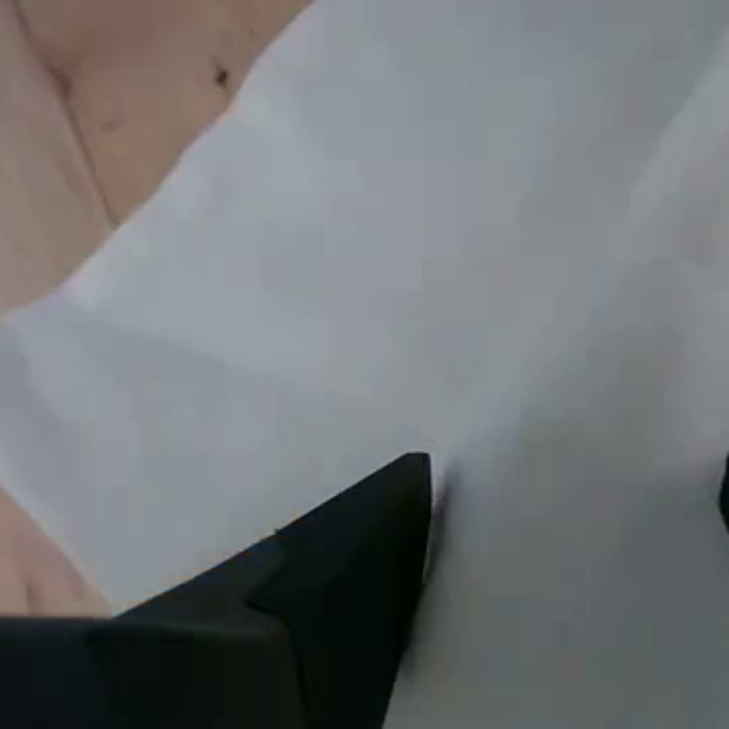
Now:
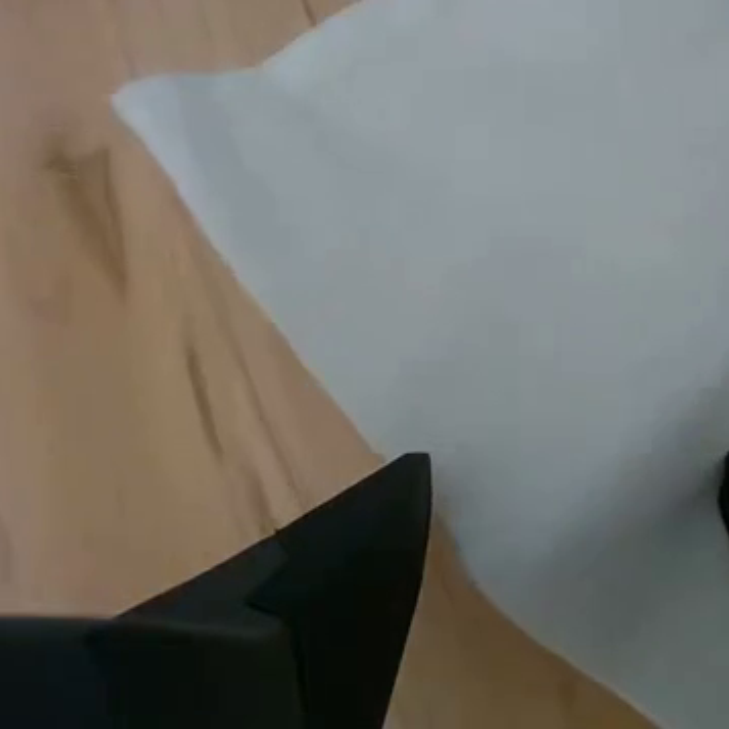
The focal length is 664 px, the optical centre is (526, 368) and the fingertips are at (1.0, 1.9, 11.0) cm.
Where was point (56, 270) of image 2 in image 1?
out of view
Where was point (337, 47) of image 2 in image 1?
[127, 257]
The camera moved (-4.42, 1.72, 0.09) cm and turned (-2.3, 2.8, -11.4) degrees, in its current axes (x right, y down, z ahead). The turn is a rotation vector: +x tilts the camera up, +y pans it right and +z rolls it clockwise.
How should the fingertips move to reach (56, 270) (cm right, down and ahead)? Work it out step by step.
Match in image 1: out of view, so can't triangulate
Depth ≈ 12.4 cm
Right of the camera = (x - centre x) · depth / focal length = (56 - 526) · 12.4 / 664 = -8.8 cm
Down from the camera = (y - centre y) · depth / focal length = (270 - 368) · 12.4 / 664 = -1.8 cm
From the fingertips = (right, down, depth) - fingertips = (-8.8, -1.8, 12.4) - (1.0, 1.9, 11.0) = (-9.8, -3.7, 1.4) cm
Between the fingers? no
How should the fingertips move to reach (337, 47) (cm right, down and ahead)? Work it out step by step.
Match in image 1: (127, 257)
Lens distortion: small
Corrected for the turn = (127, 257) rotated by (2.3, -2.8, 11.4) degrees = (111, 142)
Disparity in x = 111 - 337 = -226 px
Pixels from centre = 111 - 526 = -415 px
Depth = (focal length · move right - pixels from centre · move ahead) / disparity = (664 · (-4.42) - (-415) · 0.09) / (-226) = (-2934.88 - (-37.35)) / (-226) = -2897.53 / (-226) = 12.8 cm
Right of the camera = (x - centre x) · depth / focal length = (337 - 526) · 12.8 / 664 = -3.6 cm
Down from the camera = (y - centre y) · depth / focal length = (47 - 368) · 12.8 / 664 = -6.2 cm
From the fingertips = (right, down, depth) - fingertips = (-3.6, -6.2, 12.8) - (1.0, 1.9, 11.0) = (-4.6, -8.1, 1.8) cm
Between the fingers? no
